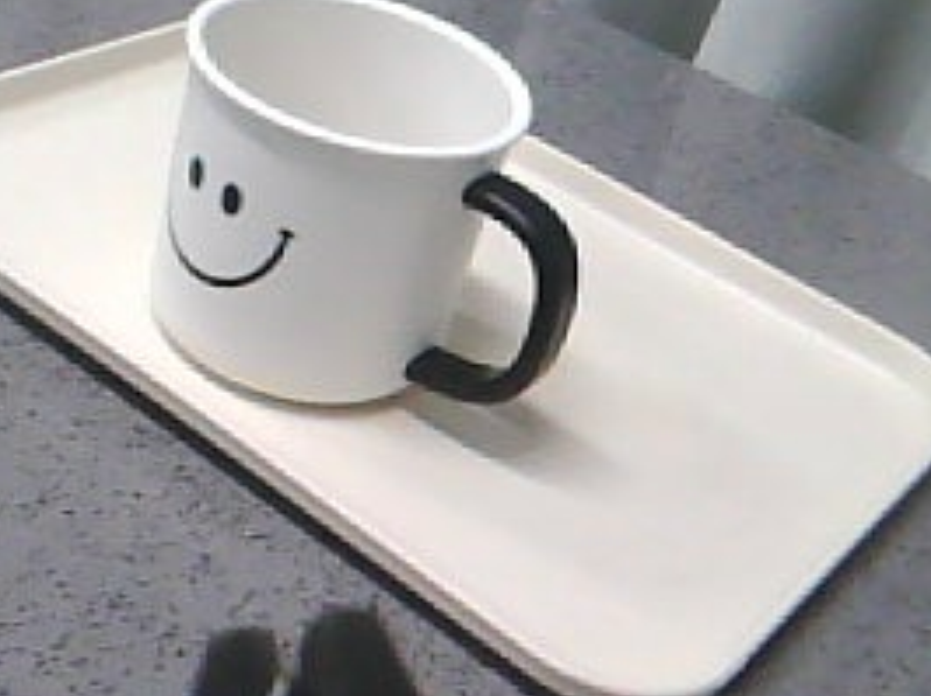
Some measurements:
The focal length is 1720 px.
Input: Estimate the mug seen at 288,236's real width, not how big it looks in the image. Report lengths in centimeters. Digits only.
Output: 10.4
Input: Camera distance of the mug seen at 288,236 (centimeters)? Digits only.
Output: 43.6
